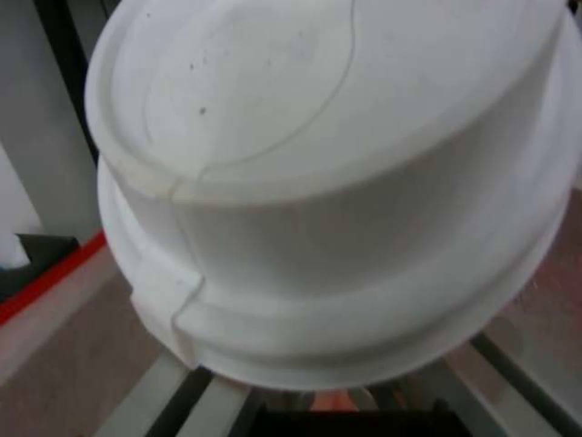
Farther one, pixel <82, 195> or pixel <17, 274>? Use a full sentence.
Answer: Of pixel <82, 195> and pixel <17, 274>, the one with the larger depth is pixel <82, 195>.
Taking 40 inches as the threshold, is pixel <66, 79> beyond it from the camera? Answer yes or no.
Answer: no
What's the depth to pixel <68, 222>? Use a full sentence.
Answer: The distance between the lens and pixel <68, 222> is 28.1 inches.
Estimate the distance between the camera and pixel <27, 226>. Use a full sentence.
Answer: The depth at pixel <27, 226> is 25.8 inches.
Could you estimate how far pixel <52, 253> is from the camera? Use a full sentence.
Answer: The camera sees pixel <52, 253> at a depth of 21.8 inches.
